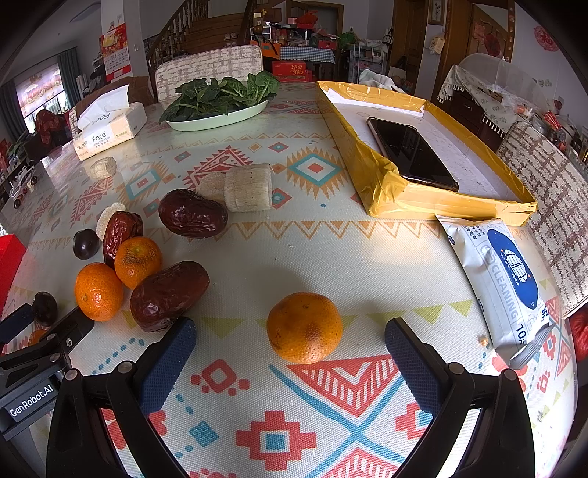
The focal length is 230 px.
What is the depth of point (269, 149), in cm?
22.8
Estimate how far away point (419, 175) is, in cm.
18.2
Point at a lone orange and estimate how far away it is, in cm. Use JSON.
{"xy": [304, 326], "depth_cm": 8.6}
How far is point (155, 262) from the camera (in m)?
0.12
